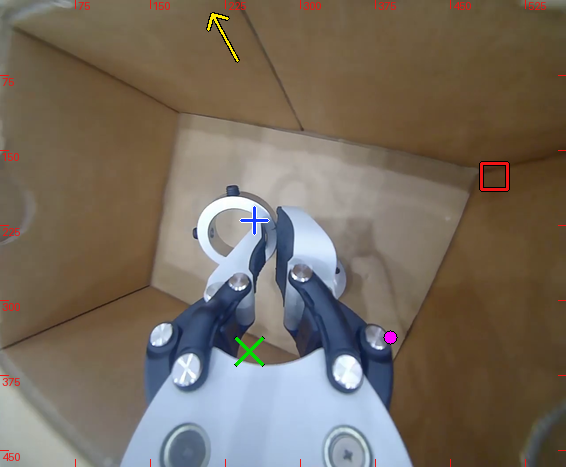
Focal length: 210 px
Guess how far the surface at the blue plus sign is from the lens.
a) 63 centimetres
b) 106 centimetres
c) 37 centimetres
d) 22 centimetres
d

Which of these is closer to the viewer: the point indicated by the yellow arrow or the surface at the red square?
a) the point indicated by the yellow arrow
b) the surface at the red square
a

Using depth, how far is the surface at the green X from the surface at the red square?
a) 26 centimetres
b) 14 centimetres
a

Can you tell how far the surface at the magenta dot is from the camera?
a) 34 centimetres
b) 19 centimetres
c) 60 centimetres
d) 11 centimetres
b

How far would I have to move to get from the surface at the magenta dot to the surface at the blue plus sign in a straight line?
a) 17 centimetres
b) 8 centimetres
a

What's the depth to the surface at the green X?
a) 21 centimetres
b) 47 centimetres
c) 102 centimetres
a

